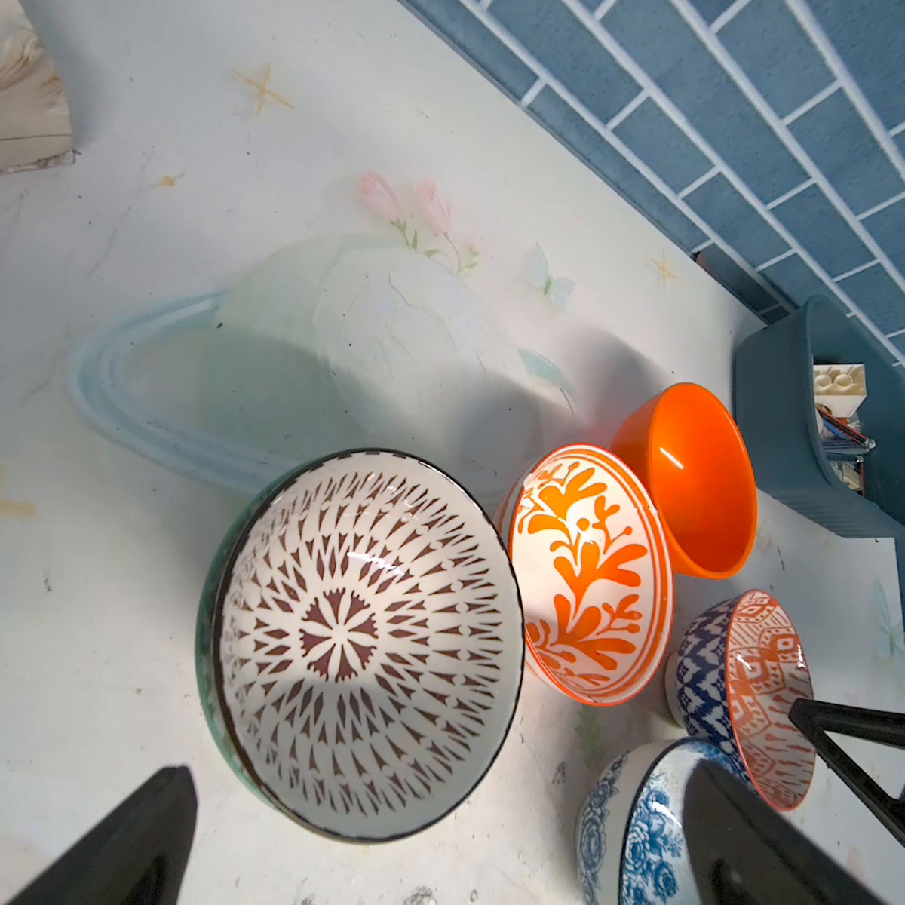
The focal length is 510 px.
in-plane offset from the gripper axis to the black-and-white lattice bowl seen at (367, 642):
29 millimetres to the left / 62 millimetres down
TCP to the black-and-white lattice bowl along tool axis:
97 millimetres
